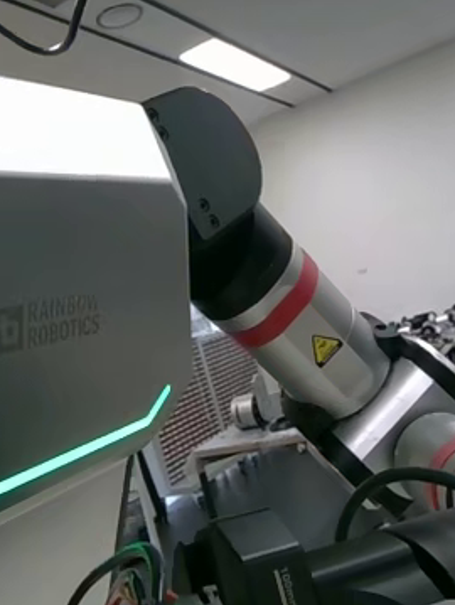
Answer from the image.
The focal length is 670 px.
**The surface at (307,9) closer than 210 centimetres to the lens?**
No

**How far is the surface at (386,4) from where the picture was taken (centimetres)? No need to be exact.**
418 centimetres

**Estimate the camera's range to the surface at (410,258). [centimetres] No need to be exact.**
556 centimetres

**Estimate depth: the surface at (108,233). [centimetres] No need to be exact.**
26 centimetres

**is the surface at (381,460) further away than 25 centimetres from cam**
Yes

